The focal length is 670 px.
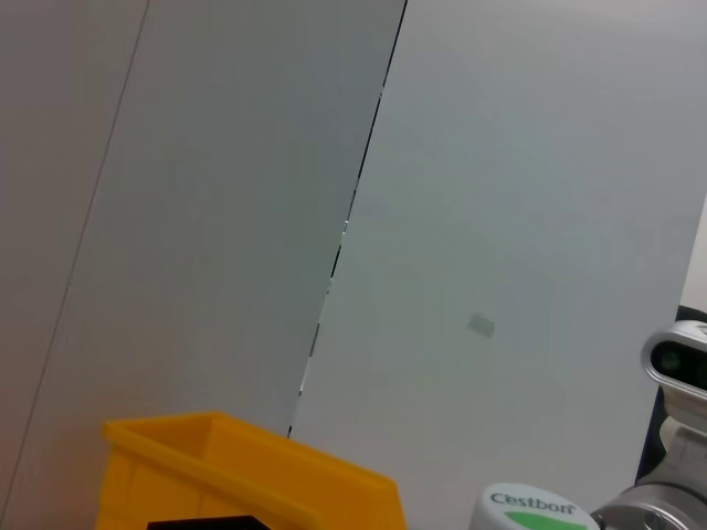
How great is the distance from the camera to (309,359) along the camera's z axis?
0.843 metres

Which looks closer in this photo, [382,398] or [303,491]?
[303,491]

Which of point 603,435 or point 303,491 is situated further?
point 603,435

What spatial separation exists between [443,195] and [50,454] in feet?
1.688

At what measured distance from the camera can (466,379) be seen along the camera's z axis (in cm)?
79.6

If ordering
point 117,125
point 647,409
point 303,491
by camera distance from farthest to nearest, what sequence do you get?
point 647,409 > point 303,491 > point 117,125

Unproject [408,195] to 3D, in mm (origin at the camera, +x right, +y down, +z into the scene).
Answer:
(77, -89, 831)

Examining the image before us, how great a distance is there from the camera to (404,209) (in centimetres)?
83.0

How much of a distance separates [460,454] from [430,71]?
1.527 feet

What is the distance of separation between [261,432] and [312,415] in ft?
0.854

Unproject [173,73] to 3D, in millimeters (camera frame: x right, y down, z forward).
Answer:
(-133, -151, 525)

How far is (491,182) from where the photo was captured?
0.807 meters

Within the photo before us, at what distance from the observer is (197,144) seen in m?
0.567

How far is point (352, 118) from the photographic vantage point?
2.621 ft

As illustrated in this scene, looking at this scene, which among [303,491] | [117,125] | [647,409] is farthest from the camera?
[647,409]

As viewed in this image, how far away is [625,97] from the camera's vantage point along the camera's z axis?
0.775 metres

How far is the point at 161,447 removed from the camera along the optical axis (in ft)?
1.538

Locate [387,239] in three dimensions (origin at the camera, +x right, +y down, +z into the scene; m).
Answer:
(0.051, -0.035, 0.832)

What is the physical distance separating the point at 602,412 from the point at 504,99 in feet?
1.244

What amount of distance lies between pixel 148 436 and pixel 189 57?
0.298 m

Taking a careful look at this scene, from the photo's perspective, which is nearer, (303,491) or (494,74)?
(303,491)

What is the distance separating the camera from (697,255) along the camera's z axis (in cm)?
210.8

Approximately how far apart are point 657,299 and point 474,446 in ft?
0.865
